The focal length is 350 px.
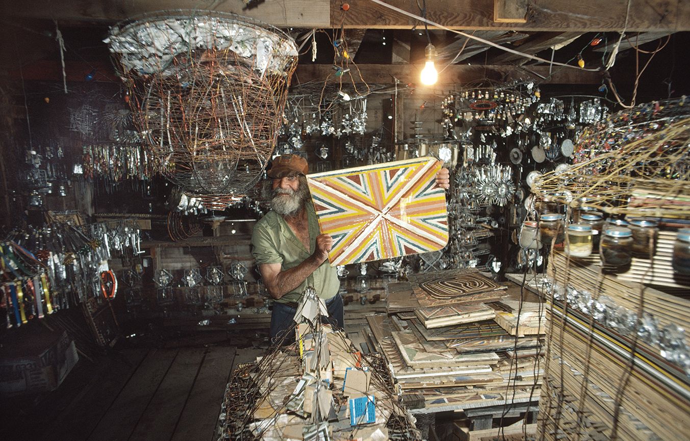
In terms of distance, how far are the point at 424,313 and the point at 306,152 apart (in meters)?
3.28

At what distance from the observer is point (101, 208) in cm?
504

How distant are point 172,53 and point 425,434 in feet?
8.27

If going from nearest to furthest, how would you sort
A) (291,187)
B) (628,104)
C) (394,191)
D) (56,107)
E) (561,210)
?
1. (561,210)
2. (394,191)
3. (291,187)
4. (56,107)
5. (628,104)

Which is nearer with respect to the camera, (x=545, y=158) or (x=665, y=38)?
(x=665, y=38)

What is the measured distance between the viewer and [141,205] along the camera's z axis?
16.5 feet

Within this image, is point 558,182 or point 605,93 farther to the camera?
point 605,93

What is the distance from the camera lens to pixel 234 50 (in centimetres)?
184

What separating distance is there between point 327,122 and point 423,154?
4.55ft

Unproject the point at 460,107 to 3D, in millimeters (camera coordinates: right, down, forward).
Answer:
(1617, -1585, 4840)

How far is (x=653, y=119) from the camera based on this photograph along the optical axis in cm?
228

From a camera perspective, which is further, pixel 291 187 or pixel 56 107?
pixel 56 107

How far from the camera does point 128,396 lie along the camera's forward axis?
3963 millimetres

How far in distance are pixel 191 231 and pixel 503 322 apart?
426 cm

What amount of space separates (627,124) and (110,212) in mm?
5995

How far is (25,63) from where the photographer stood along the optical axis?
2951 mm

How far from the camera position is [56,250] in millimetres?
3678

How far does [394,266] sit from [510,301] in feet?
7.75

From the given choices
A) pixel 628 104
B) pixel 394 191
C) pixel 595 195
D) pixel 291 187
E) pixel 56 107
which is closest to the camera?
pixel 595 195

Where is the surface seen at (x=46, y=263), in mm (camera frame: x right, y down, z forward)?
(-2940, 419, 3410)

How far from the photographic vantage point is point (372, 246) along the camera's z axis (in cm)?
276

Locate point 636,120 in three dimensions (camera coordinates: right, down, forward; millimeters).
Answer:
(2055, -702, 2441)

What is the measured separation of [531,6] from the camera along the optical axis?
8.41ft
